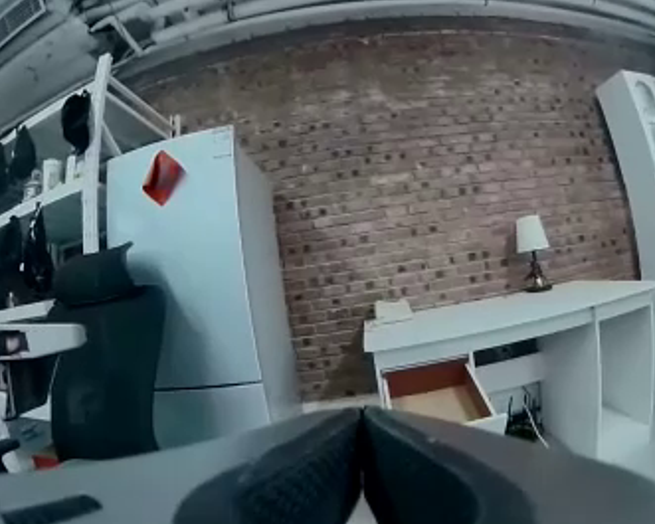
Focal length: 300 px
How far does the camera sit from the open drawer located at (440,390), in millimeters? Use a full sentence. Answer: The z-distance from the camera to the open drawer located at (440,390) is 932mm.
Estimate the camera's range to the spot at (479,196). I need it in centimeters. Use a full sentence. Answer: The distance between the lens and the spot at (479,196) is 141.1cm.
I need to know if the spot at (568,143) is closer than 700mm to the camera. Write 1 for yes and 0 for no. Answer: 0
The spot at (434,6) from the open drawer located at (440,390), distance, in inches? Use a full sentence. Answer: The estimated distance from the open drawer located at (440,390) to the spot at (434,6) is 83.2in.
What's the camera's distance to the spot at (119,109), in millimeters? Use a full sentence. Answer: The z-distance from the camera to the spot at (119,109) is 1116mm.
